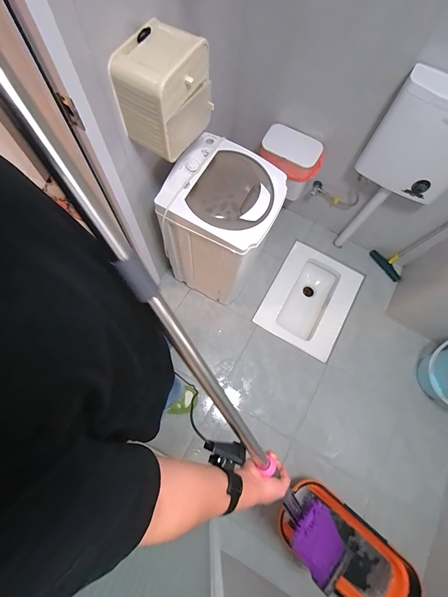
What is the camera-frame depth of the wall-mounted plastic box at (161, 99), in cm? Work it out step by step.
Edges: (161, 22), (161, 158)
Physical size across the line of sight ≈ 34.4 cm
Size in the image = 158 - 22 = 136 px
Focal length ≈ 290 px
Depth = focal length * physical size / size in the image = 290 * 34.4 / 136 = 73.4 cm
